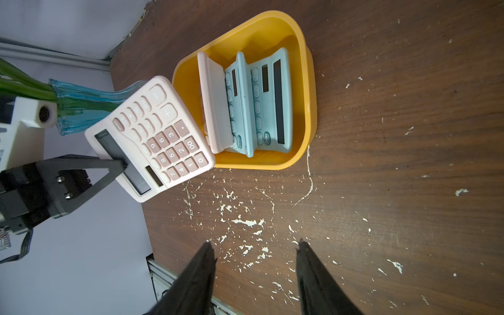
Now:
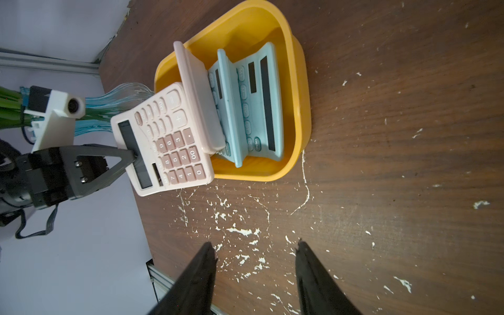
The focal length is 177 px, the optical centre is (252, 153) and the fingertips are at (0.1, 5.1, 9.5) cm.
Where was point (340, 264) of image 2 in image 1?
[339, 250]
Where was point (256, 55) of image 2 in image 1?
[270, 58]
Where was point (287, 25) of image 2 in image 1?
[301, 34]
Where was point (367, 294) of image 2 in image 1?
[363, 277]
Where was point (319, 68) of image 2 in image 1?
[326, 72]
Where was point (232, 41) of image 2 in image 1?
[249, 45]
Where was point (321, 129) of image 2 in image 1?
[325, 126]
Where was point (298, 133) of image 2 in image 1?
[307, 128]
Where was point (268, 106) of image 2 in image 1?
[279, 104]
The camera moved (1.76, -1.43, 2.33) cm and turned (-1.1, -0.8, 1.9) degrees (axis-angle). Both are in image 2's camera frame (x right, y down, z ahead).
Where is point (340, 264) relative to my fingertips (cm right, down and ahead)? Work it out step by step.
Same point in image 1: (339, 250)
Lens distortion: small
Corrected for the turn = (339, 250) rotated by (1.1, 0.8, -1.9) degrees = (344, 243)
Shift in y = 243 - 264 = -21 px
Pixels from centre = 243 - 153 = 90 px
Depth = (focal length × move down - pixels from centre × move ahead) / shift = (177 × (-1.43) - 90 × 2.33) / (-21) = (-253.11 - 209.7) / (-21) = -462.81 / (-21) = 22.0 cm
Right of the camera ≈ 10.9 cm
Down from the camera ≈ 12.9 cm
Offset = (right, down, depth) - fingertips = (10.9, 12.9, 22.0) - (0.1, 5.1, 9.5) = (10.8, 7.8, 12.5) cm
Between the fingers? no
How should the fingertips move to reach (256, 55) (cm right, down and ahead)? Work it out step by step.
Same point in image 1: (270, 58)
Lens distortion: small
Corrected for the turn = (270, 58) rotated by (1.1, 0.8, -1.9) degrees = (269, 53)
Shift in x = 269 - 256 = 13 px
Pixels from centre = 269 - 252 = 17 px
Depth = (focal length × move right - pixels from centre × move ahead) / shift = (177 × 1.76 - 17 × 2.33) / 13 = (311.52 - 39.61) / 13 = 271.91 / 13 = 20.9 cm
Right of the camera ≈ 0.5 cm
Down from the camera ≈ -10.8 cm
Offset = (right, down, depth) - fingertips = (0.5, -10.8, 20.9) - (0.1, 5.1, 9.5) = (0.4, -15.9, 11.4) cm
Between the fingers? no
